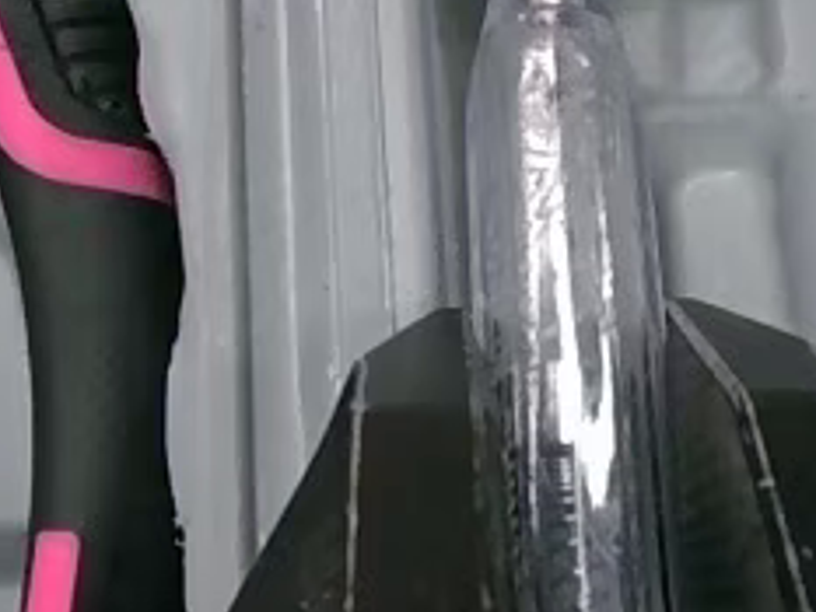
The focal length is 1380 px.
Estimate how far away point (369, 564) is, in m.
0.07
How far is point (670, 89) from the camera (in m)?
0.12
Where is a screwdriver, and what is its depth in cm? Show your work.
Location: (569, 306)
Edge pixels: (469, 143), (640, 133)
Span in pixels = sqrt((640 - 469)**2 + (143 - 133)**2) = 171 px
True span ~ 1.3 cm
Depth = focal length * true span / span in pixels = 1380 * 1.3 / 171 = 10.5 cm
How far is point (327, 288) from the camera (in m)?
0.11
